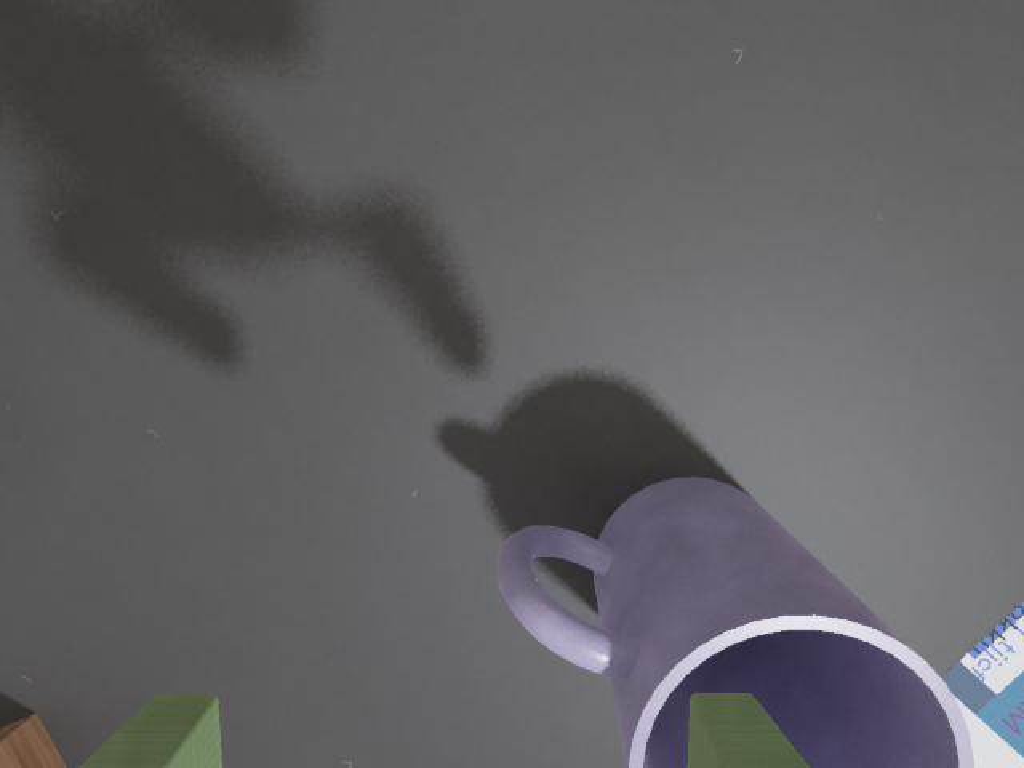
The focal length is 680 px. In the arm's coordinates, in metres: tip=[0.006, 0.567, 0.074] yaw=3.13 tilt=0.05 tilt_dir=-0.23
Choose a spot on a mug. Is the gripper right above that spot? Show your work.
Mug: at (716, 594)
Where the gripper would land: (507, 486)
Gap right in the image: about 0.054 m
Gap up in the image: about 0.002 m
Image right, in the arm's axes = (cos(yaw), sin(yaw)) = (cos(3.13), sin(3.13)) = (-1.000, 0.012)
Image up, in the arm's axes = (-sin(yaw), cos(yaw)) = (-0.012, -1.000)
Move = gap right * image right + gap up * image up = 0.054 * (-1.000, 0.012) + 0.002 * (-0.012, -1.000) = (-0.054, -0.001) m
Goal = tip + move = (0.006, 0.567) + (-0.054, -0.001) = (-0.048, 0.566) m
Length of the move = sqrt((-0.054)^2 + (-0.001)^2) = 0.054 m
Lined up (within 0.02 m)? 0.054 >= 0.02, so no
